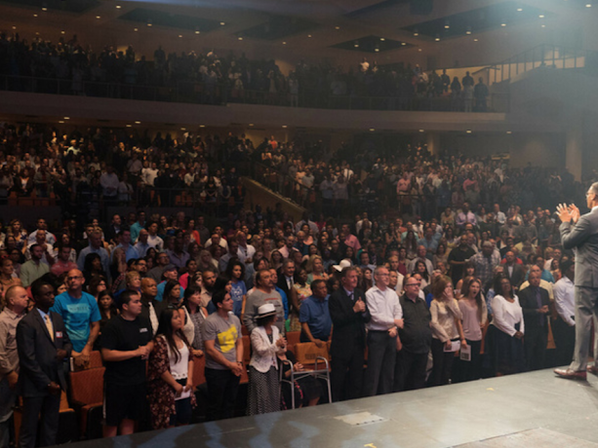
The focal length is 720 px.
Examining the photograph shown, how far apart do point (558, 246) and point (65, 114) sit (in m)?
12.1

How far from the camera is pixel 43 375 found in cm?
515

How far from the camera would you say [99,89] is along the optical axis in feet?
60.6

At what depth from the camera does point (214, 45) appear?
27376 mm

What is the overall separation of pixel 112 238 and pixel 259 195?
624 centimetres

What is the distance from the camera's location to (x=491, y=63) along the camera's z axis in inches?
995

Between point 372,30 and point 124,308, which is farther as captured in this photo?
point 372,30

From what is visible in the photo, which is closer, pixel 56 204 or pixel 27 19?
pixel 56 204

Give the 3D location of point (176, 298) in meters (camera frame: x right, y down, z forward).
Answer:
(-1.15, 0.70, 6.90)

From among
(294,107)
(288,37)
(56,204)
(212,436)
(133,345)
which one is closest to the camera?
(212,436)

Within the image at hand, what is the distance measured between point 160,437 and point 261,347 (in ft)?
5.22

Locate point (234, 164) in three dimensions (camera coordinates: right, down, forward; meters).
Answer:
(-1.60, -1.51, 18.20)

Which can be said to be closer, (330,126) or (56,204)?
(56,204)

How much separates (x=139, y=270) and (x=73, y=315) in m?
2.18

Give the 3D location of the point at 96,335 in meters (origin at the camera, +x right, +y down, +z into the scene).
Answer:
(-1.72, 0.95, 6.29)

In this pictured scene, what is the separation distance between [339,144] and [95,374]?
65.7ft

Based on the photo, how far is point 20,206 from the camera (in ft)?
46.8

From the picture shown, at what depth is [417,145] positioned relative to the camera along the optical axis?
25.3m

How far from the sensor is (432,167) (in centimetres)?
1923

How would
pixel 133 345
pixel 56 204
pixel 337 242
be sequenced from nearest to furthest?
pixel 133 345, pixel 337 242, pixel 56 204

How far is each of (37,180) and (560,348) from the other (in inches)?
423

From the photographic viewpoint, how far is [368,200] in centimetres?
1706

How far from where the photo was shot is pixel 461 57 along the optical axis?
26.8m
